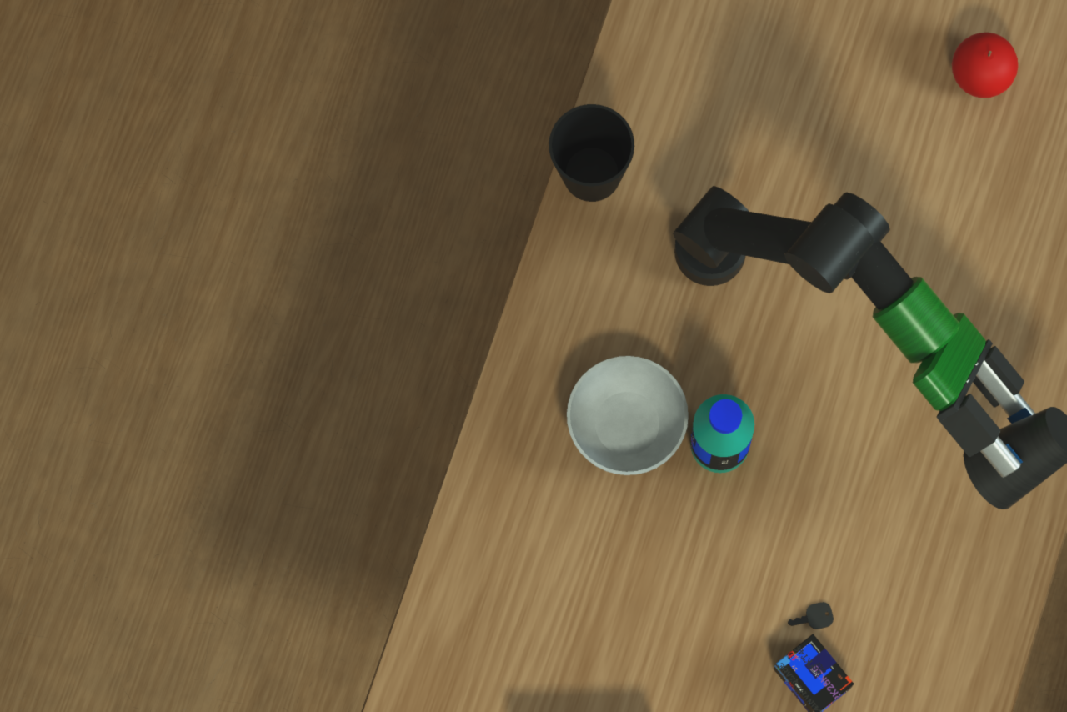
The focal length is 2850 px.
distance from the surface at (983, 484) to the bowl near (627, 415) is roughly 0.37 m
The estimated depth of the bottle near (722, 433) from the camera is 2.63 m.
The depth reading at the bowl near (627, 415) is 2.76 m.
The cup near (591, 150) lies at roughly 2.82 m from the camera.
